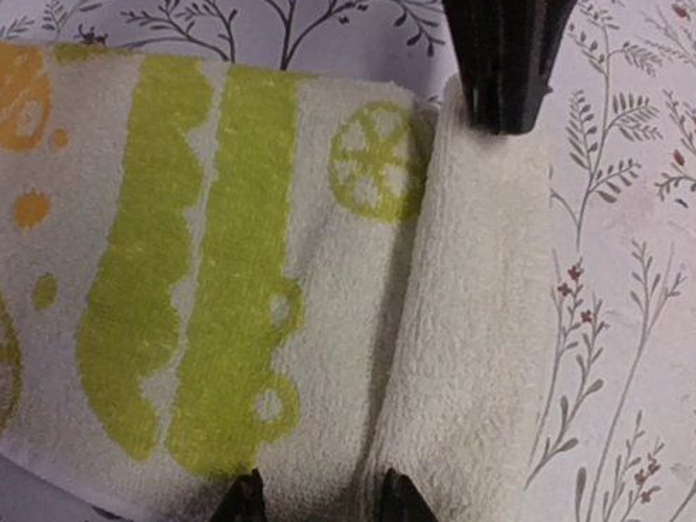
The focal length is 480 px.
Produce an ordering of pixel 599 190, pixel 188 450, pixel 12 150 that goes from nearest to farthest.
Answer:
1. pixel 188 450
2. pixel 12 150
3. pixel 599 190

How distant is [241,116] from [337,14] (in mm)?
72

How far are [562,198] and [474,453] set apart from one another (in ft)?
0.276

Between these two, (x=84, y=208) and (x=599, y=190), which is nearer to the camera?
(x=84, y=208)

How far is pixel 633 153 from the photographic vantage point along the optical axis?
147mm

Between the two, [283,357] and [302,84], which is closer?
[283,357]

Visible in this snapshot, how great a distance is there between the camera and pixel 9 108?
0.389 feet

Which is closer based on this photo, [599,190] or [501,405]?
[501,405]

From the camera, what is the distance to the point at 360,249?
11.1cm

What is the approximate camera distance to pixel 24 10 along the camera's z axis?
0.547 feet

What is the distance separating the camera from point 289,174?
0.119 metres

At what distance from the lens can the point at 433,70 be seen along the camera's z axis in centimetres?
15.5

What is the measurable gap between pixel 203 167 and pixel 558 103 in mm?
121

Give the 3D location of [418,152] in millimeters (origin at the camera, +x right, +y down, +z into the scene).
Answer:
(18, -27, 118)

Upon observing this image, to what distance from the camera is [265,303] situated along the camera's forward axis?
0.109 meters

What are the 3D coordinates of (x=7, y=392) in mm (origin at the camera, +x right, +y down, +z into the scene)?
(-82, 33, 94)

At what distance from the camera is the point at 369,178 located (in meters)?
0.116

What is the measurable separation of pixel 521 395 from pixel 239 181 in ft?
0.274

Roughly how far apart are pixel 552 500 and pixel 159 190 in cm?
12.8

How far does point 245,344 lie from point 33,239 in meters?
0.065

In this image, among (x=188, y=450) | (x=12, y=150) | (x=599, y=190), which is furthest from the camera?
(x=599, y=190)

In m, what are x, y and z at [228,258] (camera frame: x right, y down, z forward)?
(-0.028, -0.001, 0.112)

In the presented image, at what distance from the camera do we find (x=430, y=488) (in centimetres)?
9.2
